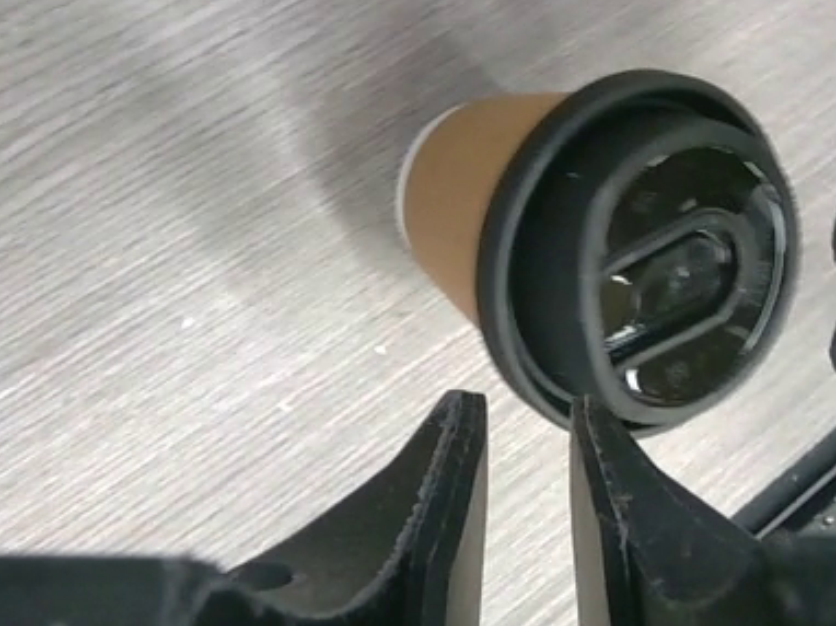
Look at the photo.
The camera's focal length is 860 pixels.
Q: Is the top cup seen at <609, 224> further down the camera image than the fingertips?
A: no
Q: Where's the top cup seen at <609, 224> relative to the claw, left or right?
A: right
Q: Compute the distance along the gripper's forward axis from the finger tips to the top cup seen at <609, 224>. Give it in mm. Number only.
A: 44
